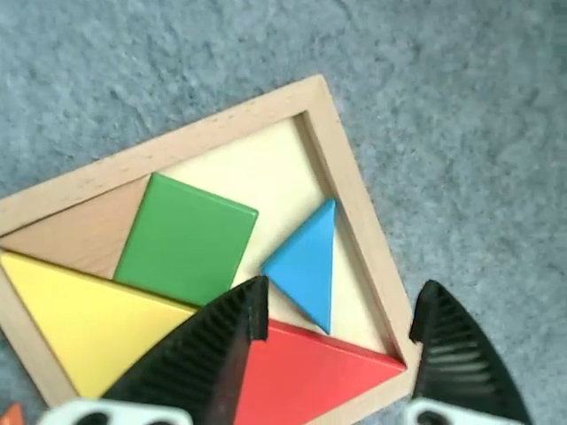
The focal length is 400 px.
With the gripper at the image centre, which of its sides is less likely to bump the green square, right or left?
right
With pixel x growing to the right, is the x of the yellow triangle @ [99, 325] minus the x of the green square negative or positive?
negative
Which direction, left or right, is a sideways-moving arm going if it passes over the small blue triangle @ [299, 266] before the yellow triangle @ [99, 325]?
left
